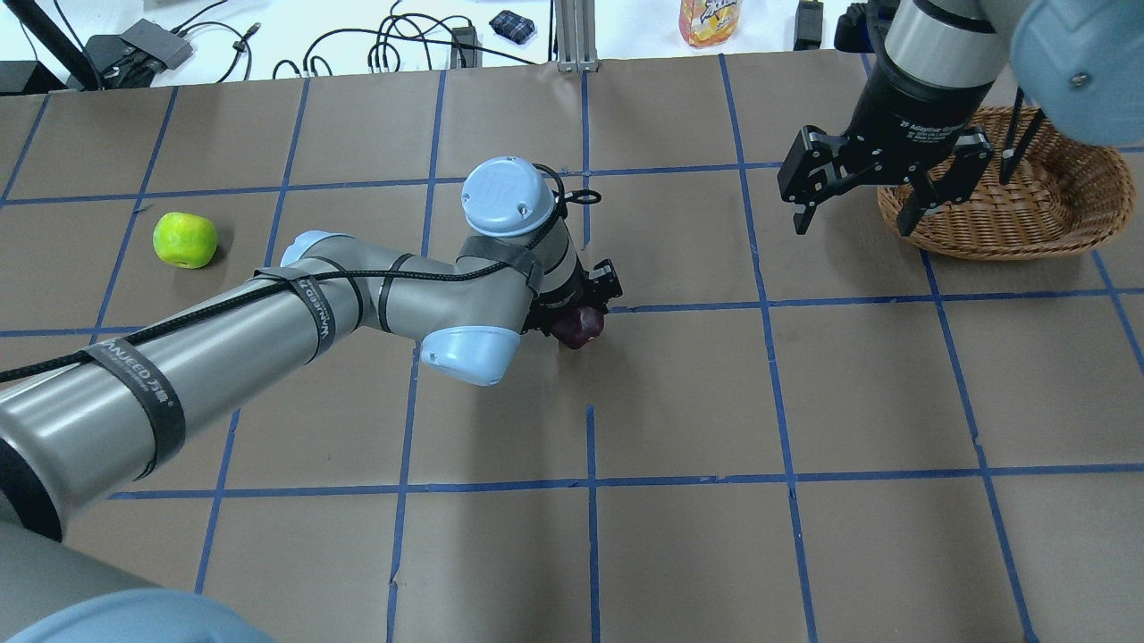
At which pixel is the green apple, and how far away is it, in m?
(189, 241), 0.900 m
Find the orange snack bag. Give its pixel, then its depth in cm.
(702, 22), 114.0 cm
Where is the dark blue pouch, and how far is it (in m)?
(514, 28), 1.206 m
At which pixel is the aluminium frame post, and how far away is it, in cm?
(575, 20), 97.3 cm
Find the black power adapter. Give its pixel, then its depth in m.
(466, 49), 1.177 m
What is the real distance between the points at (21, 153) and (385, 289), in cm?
98.4
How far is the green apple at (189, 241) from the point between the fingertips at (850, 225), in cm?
87.2
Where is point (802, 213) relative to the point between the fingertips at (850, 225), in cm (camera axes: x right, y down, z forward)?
-5.1, -0.7, -2.0
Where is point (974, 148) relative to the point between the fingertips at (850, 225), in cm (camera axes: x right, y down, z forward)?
5.4, -4.4, -9.1
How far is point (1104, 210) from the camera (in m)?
0.857
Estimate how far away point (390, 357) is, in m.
0.871
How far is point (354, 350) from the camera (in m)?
0.877
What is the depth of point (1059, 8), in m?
0.262
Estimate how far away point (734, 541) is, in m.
0.748
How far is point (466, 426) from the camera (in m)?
0.828
